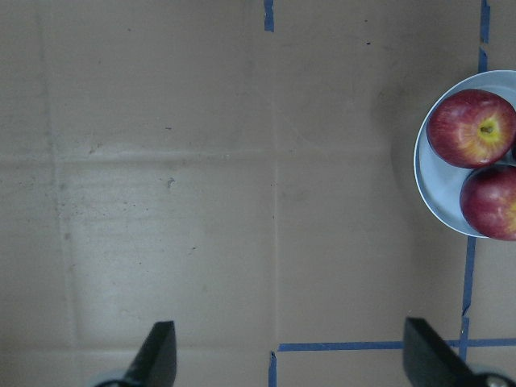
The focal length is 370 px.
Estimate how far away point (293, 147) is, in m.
0.425
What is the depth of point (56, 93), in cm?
41.2
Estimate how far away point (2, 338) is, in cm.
45.6
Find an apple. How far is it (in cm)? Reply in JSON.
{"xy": [472, 125], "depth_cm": 35.3}
